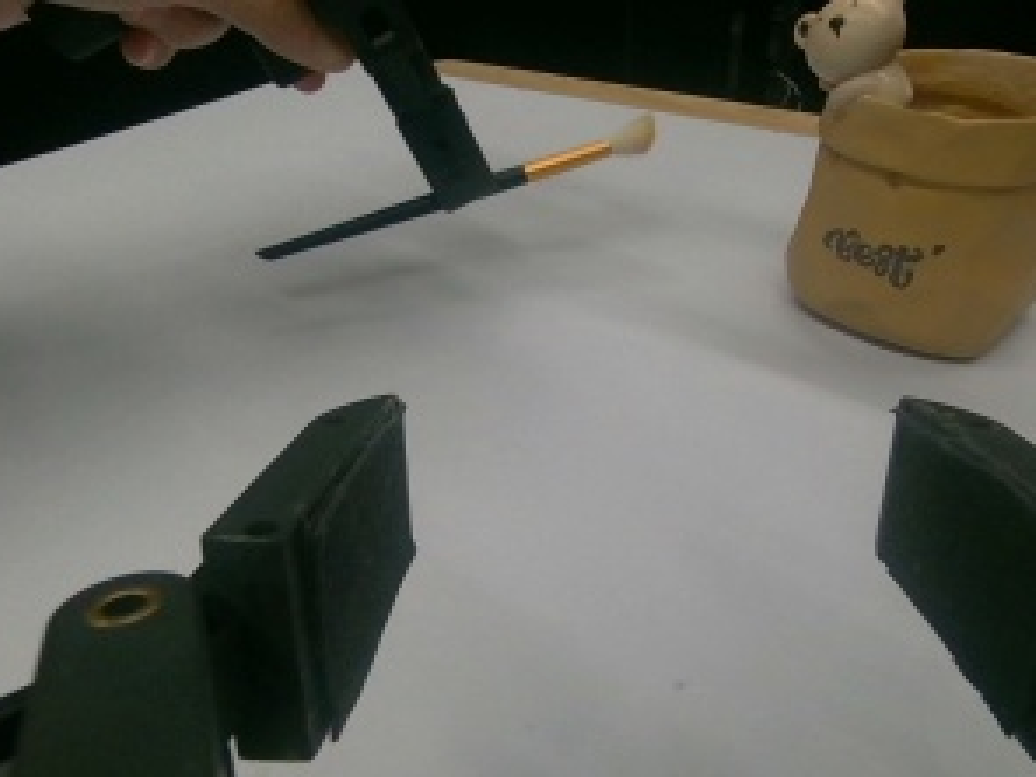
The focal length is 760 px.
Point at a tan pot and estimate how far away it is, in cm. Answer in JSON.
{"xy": [950, 169], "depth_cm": 20.7}
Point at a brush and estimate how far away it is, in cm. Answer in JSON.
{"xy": [568, 159], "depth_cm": 31.3}
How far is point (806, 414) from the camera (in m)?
0.229
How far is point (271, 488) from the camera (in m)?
0.077
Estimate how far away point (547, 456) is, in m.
0.224
